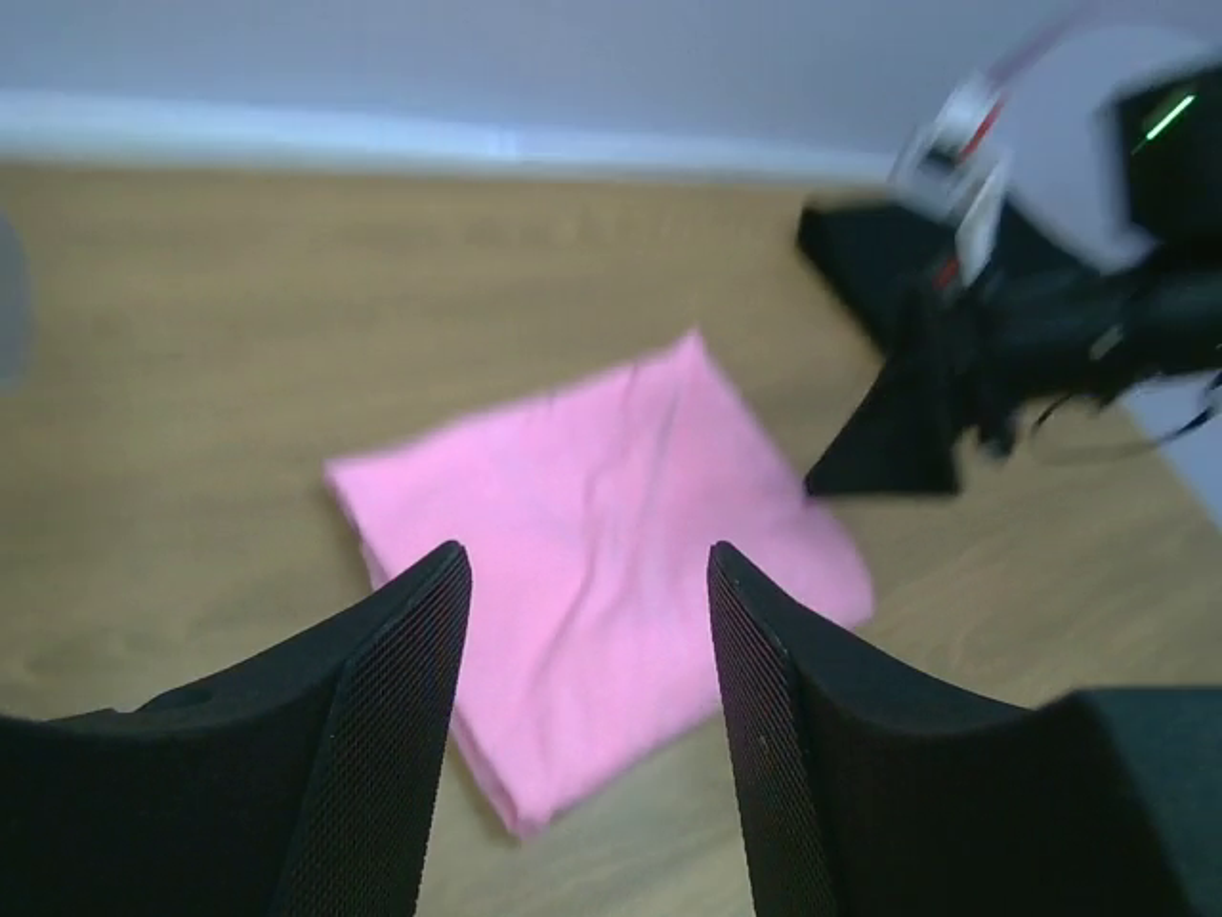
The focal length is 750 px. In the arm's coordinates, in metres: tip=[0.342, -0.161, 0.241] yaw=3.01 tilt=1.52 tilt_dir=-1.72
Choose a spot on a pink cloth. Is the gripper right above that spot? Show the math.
Pink cloth: pixel (587, 495)
Where the gripper would land: (427, 798)
Error right in the picture ~ 0.069 m
Error up in the picture ~ 0.173 m
Picture right, in the arm's axes = (cos(yaw), sin(yaw)) = (cos(3.01), sin(3.01)) = (-0.991, 0.131)
Picture up, in the arm's axes = (-sin(yaw), cos(yaw)) = (-0.131, -0.991)
Move = error right * picture right + error up * picture up = 0.069 * (-0.991, 0.131) + 0.173 * (-0.131, -0.991) = (-0.091, -0.162) m
Target = tip + move = (0.342, -0.161) + (-0.091, -0.162) = (0.251, -0.323) m
Distance to move = sqrt((-0.091)**2 + (-0.162)**2) = 0.186 m
Lined up (within 0.02 m)? 0.186 >= 0.02, so no
